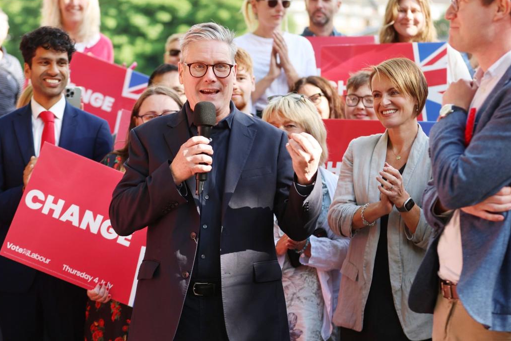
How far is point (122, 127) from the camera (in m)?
5.926
